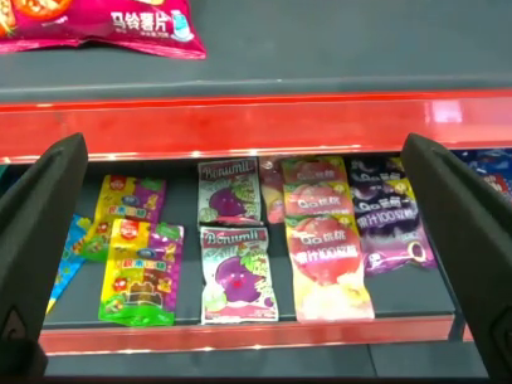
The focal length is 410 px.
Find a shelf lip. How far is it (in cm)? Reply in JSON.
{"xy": [172, 127], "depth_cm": 26.5}
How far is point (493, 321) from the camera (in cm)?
8.5
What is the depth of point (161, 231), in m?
0.685
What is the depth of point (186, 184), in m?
0.740
